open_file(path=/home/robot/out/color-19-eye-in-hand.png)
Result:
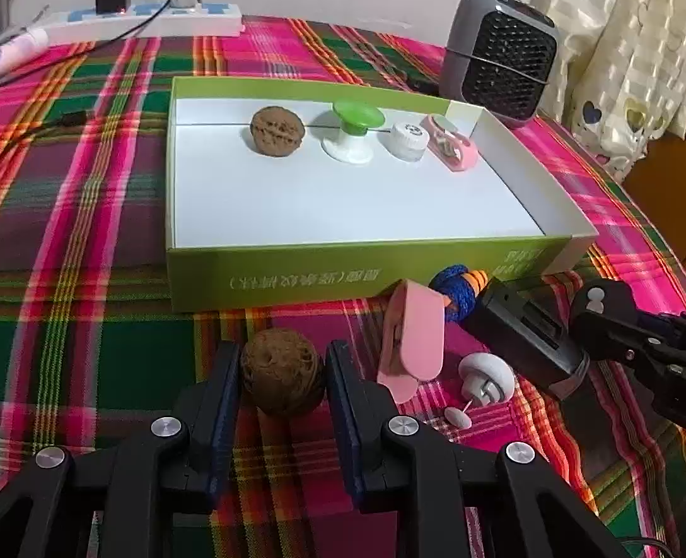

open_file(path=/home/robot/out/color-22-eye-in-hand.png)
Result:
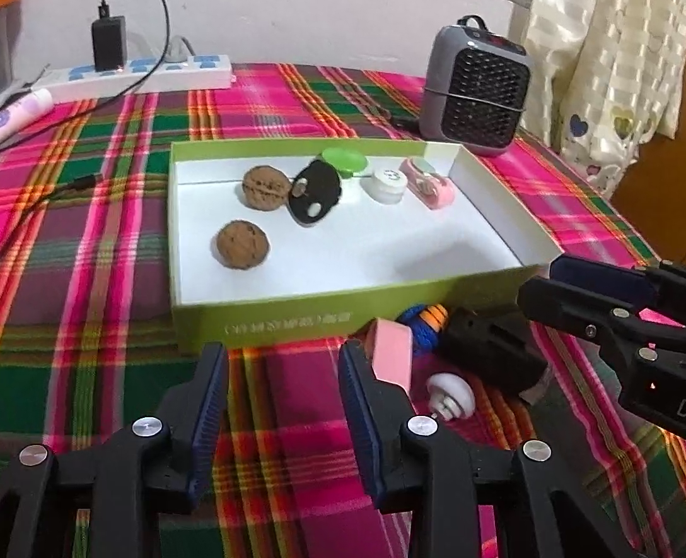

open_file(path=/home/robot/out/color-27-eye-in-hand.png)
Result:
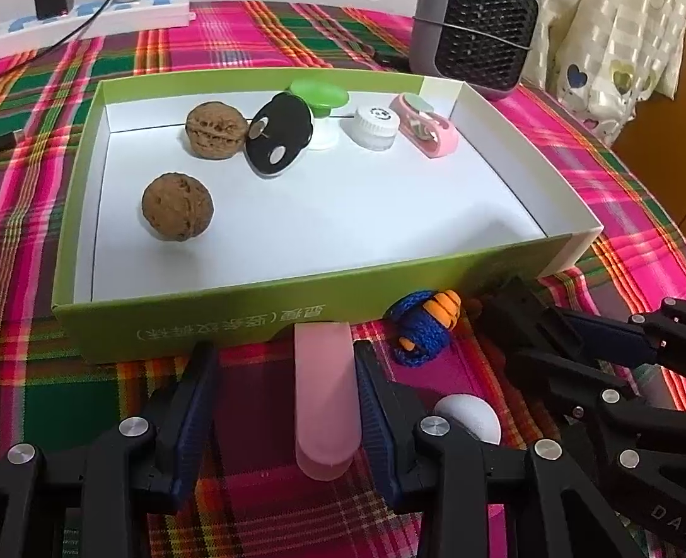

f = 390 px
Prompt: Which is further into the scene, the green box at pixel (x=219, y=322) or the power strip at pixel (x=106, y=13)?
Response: the power strip

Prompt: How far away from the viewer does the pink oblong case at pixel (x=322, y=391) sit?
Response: 12 centimeters

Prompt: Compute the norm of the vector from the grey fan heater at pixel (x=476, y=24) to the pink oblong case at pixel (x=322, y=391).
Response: 30 centimeters

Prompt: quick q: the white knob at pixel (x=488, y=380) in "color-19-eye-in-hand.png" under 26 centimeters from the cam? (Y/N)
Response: Y

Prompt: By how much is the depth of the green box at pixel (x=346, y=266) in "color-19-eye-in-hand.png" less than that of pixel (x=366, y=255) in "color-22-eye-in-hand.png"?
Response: 10 centimeters

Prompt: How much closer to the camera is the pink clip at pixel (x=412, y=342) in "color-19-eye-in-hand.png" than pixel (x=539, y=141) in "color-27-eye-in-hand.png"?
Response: 17 centimeters

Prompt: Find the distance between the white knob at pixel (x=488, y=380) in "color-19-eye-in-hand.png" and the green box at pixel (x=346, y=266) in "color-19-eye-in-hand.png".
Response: 7 centimeters

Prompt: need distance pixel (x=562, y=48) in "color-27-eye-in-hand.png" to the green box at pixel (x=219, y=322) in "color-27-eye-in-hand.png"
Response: 83 centimeters

